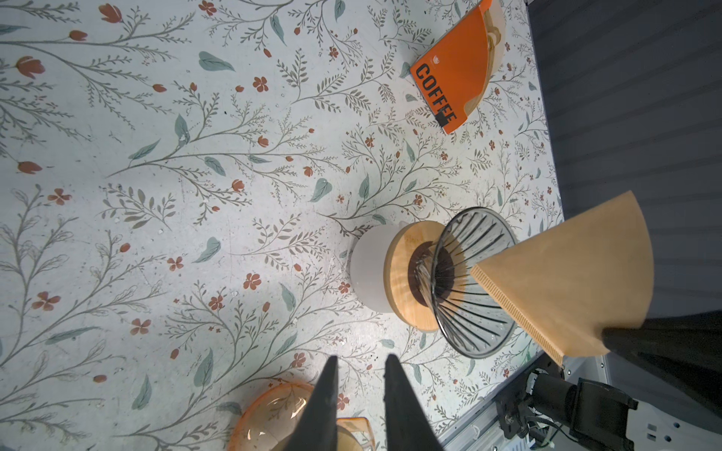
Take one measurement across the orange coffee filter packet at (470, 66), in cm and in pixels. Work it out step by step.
True span ≈ 8.1 cm
Edge pixels: (442, 37), (487, 84)
Span in pixels = sqrt((487 - 442)^2 + (84 - 37)^2) = 65 px
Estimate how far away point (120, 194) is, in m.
0.218
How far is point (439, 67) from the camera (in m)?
0.351
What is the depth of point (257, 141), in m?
0.274
